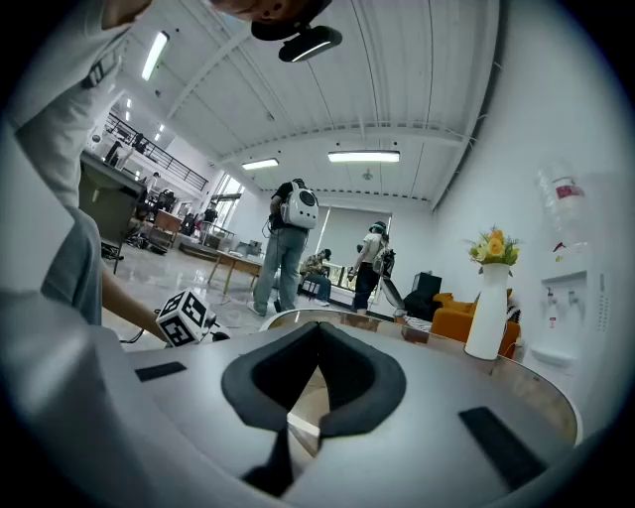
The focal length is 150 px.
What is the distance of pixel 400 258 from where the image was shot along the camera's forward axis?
314.2cm

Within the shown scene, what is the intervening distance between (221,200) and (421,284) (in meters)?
6.664

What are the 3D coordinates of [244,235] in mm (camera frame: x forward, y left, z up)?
(4903, 2606, 446)

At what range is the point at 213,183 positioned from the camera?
541.8 cm

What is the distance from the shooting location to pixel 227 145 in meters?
3.061

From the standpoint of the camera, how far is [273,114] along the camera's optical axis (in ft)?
6.732

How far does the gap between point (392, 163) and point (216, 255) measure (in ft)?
16.139

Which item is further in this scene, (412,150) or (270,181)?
(270,181)

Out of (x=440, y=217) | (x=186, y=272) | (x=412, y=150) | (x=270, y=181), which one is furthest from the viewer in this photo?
(x=270, y=181)

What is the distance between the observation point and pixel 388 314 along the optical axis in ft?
9.543

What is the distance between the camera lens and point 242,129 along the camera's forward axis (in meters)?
2.490

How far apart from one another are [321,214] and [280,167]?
5.691 feet

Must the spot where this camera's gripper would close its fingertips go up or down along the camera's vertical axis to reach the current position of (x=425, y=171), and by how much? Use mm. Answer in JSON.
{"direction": "up", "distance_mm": 1511}

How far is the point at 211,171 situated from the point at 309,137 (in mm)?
6091

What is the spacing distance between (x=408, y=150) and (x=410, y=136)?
453 mm

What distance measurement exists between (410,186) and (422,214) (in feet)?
2.604

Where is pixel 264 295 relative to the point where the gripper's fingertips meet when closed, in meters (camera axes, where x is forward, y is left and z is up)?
(1.298, 0.539, -0.412)

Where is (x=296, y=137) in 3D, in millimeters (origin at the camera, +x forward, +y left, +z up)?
(2446, 439, 2101)

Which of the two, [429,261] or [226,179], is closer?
[429,261]

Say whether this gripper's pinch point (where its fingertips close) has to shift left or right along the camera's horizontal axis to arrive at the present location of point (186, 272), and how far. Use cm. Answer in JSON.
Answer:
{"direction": "left", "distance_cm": 190.9}

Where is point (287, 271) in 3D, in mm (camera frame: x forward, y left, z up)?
(1496, 327, -234)

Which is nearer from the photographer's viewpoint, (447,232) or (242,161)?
(447,232)

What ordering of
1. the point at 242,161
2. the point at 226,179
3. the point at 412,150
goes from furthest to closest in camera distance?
the point at 226,179
the point at 242,161
the point at 412,150

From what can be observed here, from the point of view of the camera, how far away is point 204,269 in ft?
7.853

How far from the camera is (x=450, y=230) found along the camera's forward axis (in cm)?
209.0

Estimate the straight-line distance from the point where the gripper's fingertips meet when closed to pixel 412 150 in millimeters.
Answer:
2988

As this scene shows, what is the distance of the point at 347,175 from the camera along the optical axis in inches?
127.68
